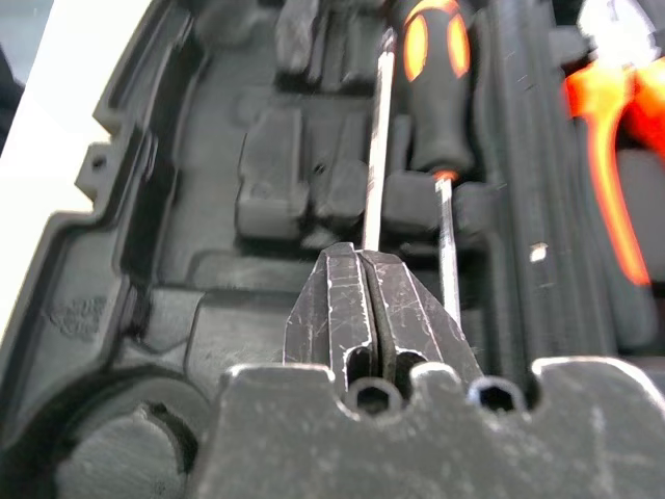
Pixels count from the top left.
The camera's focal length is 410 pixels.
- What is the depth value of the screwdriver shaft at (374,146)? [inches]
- It's 5.3 inches away.
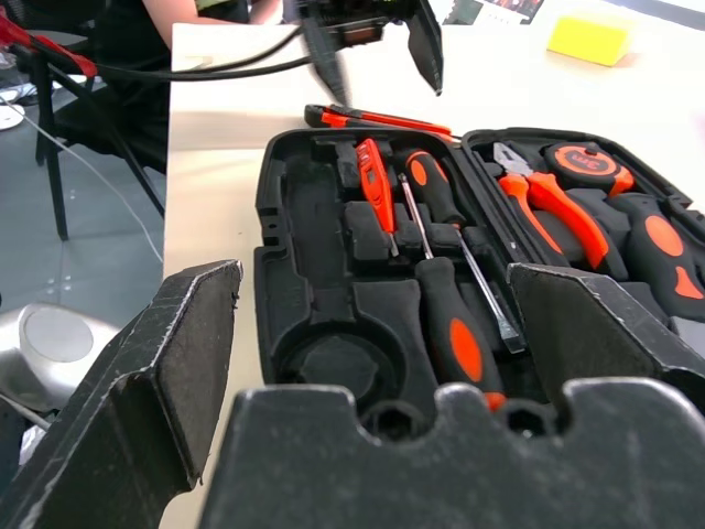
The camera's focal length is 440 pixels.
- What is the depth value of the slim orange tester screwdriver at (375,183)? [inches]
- It's 11.3 inches away.
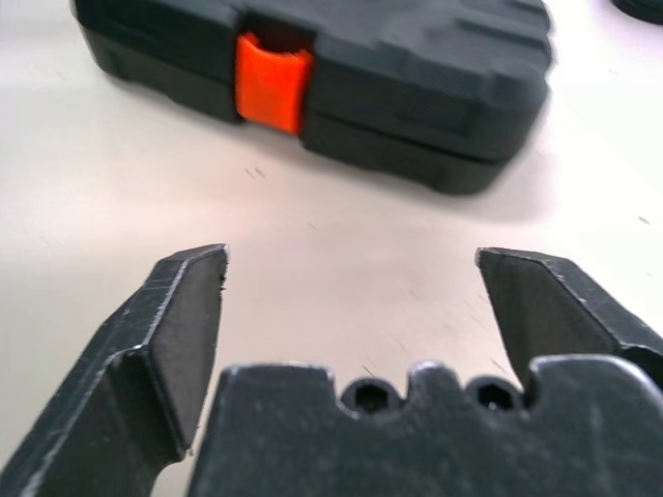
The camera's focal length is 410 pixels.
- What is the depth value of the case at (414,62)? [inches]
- It's 6.2 inches away.
